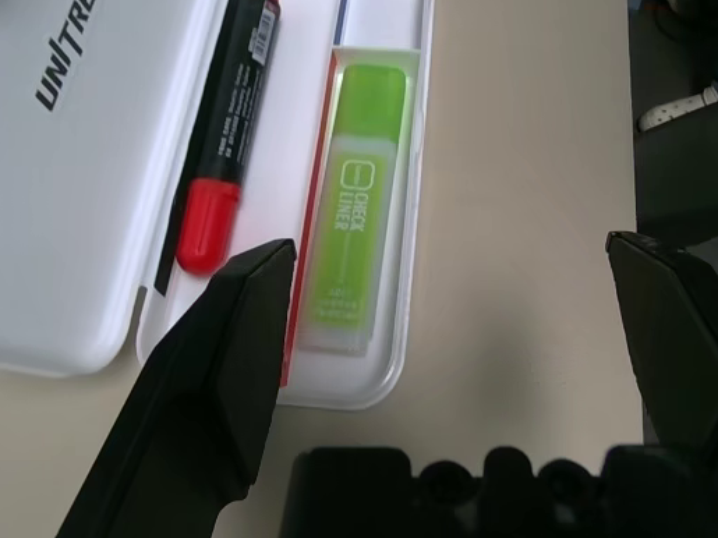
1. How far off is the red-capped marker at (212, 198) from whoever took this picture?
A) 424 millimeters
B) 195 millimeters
B
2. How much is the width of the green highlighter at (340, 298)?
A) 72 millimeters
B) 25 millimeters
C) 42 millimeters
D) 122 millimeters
B
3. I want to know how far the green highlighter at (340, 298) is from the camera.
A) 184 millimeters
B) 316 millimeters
A
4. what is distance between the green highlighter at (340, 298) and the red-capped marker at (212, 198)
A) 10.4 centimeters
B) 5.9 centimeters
B
